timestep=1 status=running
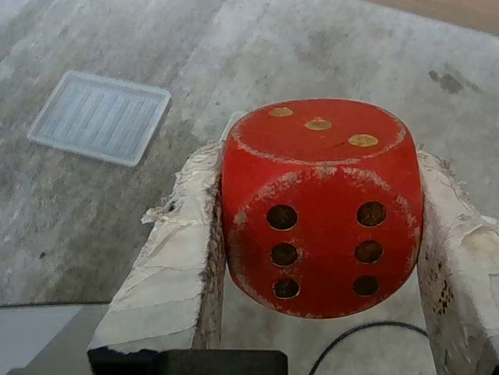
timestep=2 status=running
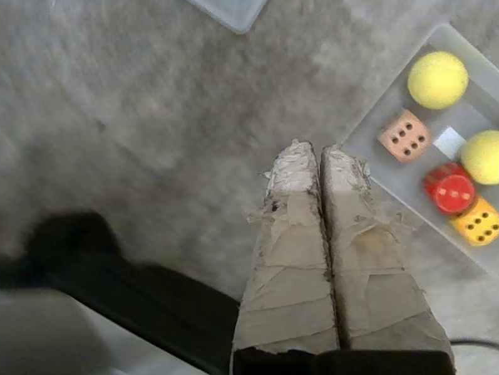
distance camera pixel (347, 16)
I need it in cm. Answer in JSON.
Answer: {"answer_cm": 47.1}
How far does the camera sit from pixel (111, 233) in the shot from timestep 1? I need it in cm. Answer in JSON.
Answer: {"answer_cm": 75.8}
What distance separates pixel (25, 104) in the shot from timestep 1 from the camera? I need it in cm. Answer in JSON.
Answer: {"answer_cm": 91.9}
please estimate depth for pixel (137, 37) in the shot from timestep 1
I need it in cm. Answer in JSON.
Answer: {"answer_cm": 94.8}
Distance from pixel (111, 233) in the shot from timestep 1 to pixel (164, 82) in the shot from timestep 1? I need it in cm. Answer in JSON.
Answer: {"answer_cm": 34.0}
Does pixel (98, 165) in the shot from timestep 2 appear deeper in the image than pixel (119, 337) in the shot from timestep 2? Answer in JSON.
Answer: {"answer": true}
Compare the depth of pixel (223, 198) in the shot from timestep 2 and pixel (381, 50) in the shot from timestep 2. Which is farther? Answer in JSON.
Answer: {"answer": "pixel (223, 198) in the shot from timestep 2"}
